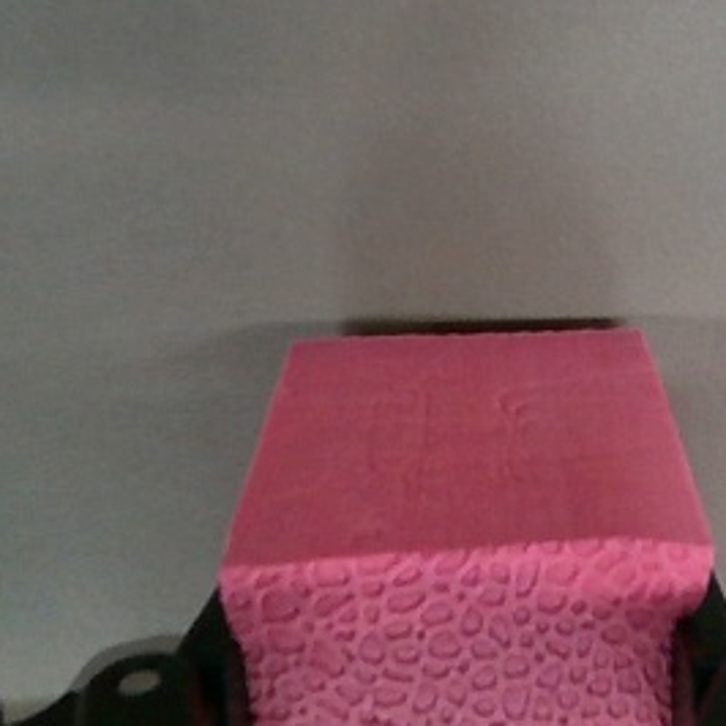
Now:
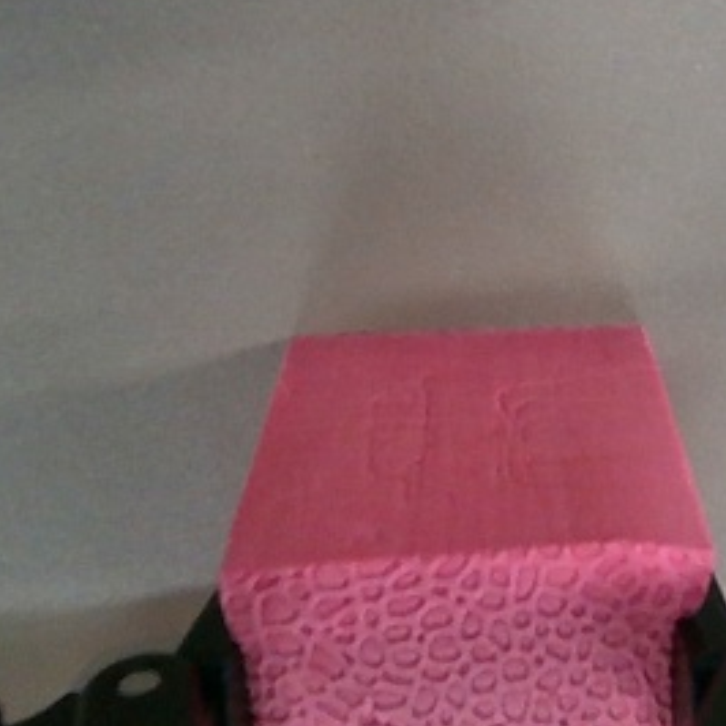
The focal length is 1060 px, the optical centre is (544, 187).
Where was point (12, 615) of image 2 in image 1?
hidden
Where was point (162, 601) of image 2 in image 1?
hidden
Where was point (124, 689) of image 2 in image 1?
on the gripper
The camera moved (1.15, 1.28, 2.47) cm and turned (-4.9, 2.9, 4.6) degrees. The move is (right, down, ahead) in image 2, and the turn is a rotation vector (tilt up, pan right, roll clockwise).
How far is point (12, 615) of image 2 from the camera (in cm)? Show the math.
Match in image 1: hidden, so can't triangulate
Depth by eye ≈ 19.2 cm
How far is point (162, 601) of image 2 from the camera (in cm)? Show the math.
Match in image 1: hidden, so can't triangulate
Depth by eye ≈ 19.3 cm
